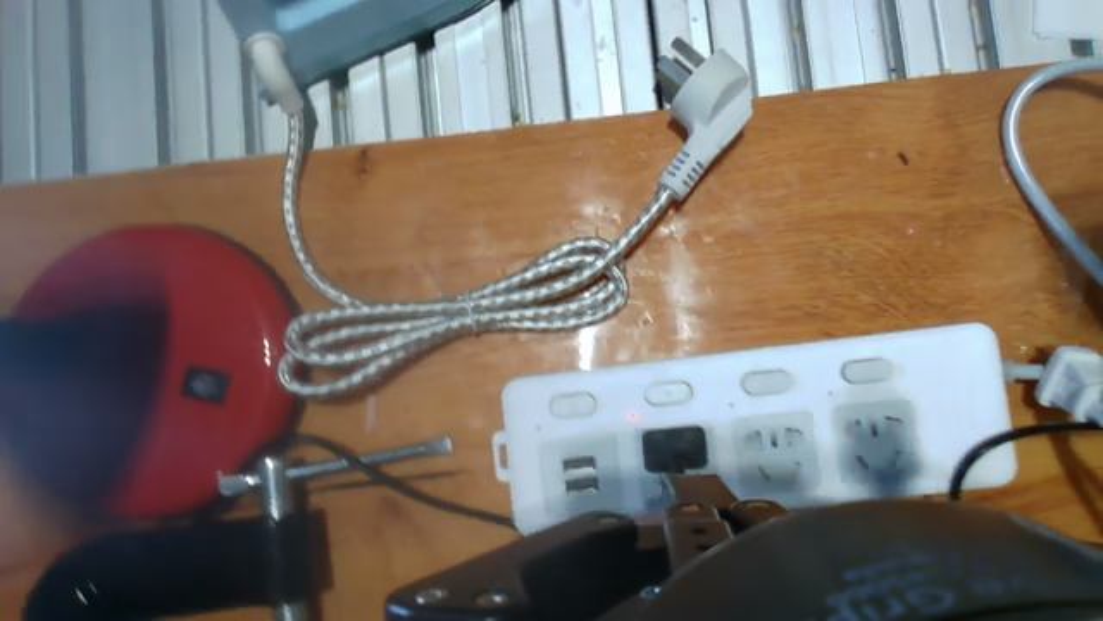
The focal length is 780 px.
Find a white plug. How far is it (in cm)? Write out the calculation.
Location: (1071, 385)
Opposite edges: (1069, 347), (1069, 411)
Size in pixels = 411 - 347 = 64 px
Real size ≈ 2.7 cm
Distance = focal length × real size / size in pixels = 780 × 2.7 / 64 = 32.9 cm
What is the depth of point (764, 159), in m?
0.374
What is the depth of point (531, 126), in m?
0.382
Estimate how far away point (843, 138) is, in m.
0.373
